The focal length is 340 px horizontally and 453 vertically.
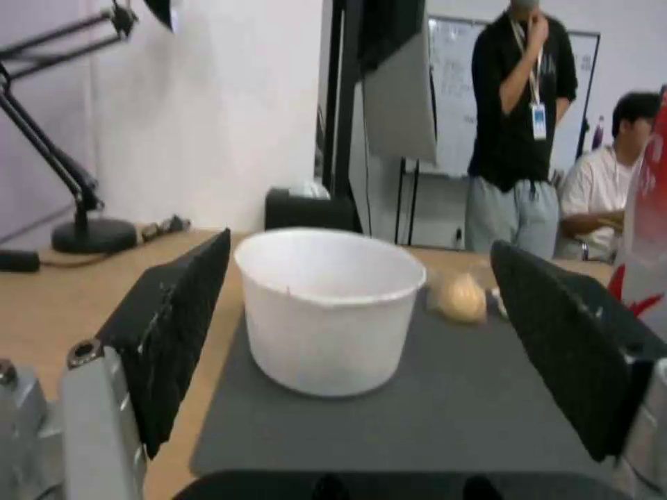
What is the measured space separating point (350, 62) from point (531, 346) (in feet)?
3.10

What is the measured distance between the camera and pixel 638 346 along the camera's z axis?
0.251ft

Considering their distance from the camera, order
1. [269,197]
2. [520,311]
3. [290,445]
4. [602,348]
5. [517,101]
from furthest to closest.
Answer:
[517,101]
[269,197]
[290,445]
[520,311]
[602,348]

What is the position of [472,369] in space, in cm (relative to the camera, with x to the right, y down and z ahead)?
(17.7, 11.5, 42.6)

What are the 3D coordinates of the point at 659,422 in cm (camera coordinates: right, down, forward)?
(6.8, 2.7, 7.0)

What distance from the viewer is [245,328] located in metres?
0.47

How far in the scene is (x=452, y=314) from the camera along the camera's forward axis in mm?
533

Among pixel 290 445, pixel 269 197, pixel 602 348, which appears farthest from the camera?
pixel 269 197

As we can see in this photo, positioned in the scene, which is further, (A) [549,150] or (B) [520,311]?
(A) [549,150]

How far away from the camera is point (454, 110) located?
108.54 inches

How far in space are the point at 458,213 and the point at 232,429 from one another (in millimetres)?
2971

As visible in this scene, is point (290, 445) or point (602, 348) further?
point (290, 445)

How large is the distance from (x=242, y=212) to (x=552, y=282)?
836 mm

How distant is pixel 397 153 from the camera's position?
6.494 feet

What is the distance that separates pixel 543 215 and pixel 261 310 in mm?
1628

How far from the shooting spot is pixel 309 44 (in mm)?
817

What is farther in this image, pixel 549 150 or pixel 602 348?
pixel 549 150

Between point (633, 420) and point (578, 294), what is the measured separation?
2.5 centimetres

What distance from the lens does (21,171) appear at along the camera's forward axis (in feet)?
2.59

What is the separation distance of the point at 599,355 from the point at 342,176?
37.41 inches

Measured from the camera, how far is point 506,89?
1.49 m

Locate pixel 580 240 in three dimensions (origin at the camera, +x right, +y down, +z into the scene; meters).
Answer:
(1.385, -0.037, 1.869)

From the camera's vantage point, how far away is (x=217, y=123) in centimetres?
83.0
